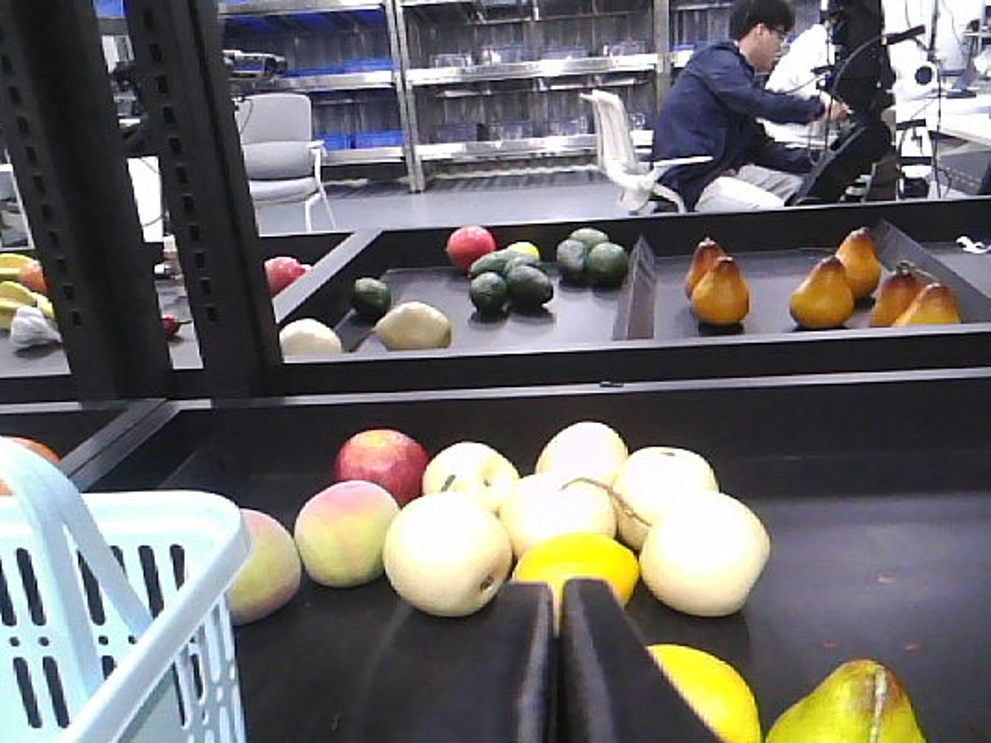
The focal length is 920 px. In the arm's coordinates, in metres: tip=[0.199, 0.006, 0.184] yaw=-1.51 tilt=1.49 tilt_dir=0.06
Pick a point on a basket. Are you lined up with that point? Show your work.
Basket: at (88, 689)
Spot straight below the gripper: below the picture
Offset right in the picture ≈ -0.162 m
Offset up in the picture ≈ 0.158 m
Picture right, in the arm's axes = (cos(yaw), sin(yaw)) = (cos(-1.51), sin(-1.51)) = (0.061, -0.998)
Picture up, in the arm's axes = (-sin(yaw), cos(yaw)) = (0.998, 0.061)
Move = offset right × picture right + offset up × picture up = -0.162 × (0.061, -0.998) + 0.158 × (0.998, 0.061) = (0.148, 0.171) m
Target = tip + move = (0.199, 0.006) + (0.148, 0.171) = (0.347, 0.177) m
Distance to move = √(0.148² + 0.171²) = 0.226 m
Lined up (within 0.02 m)? 0.226 ≥ 0.02, so no
